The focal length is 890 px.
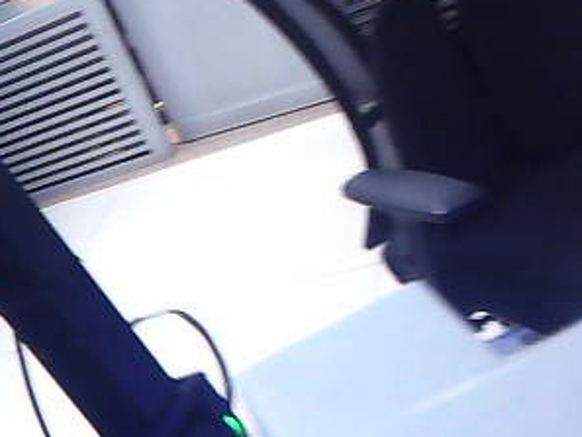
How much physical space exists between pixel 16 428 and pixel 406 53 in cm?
143.5

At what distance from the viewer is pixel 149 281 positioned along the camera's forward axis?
2795 mm

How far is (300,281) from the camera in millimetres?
2430

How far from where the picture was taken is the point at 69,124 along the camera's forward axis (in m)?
3.790

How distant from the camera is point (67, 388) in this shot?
0.483 meters

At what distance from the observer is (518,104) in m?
1.476

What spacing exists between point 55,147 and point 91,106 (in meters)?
0.284

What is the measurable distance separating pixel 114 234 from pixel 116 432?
2.824 m

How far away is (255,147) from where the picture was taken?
3.460 metres

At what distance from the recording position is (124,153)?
3.810 m

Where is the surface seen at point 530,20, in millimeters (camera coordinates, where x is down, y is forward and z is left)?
(-316, 1502, -378)

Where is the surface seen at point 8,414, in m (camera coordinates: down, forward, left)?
(0.525, 2.304, 0.751)

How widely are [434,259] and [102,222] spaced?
2.252m

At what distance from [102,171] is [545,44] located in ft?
8.778

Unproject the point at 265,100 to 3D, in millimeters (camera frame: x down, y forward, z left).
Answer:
(-468, 3567, 102)

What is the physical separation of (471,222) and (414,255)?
4.76 inches

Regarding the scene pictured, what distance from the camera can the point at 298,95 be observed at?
353.5 centimetres

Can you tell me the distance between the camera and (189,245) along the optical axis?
114.57 inches
